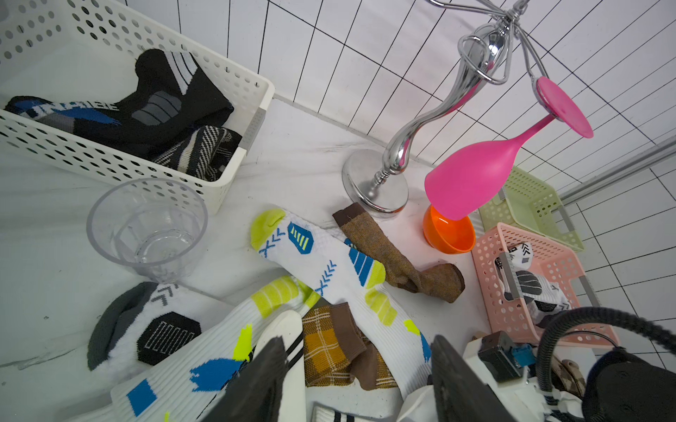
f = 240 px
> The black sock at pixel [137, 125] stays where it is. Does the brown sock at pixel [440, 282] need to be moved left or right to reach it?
left
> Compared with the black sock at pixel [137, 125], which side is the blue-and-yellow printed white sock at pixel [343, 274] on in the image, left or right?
right
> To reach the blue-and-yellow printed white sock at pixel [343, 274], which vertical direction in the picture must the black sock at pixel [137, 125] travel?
down
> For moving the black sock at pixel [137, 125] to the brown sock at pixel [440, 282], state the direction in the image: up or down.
down
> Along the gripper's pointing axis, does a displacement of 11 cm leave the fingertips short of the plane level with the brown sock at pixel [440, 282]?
Yes.
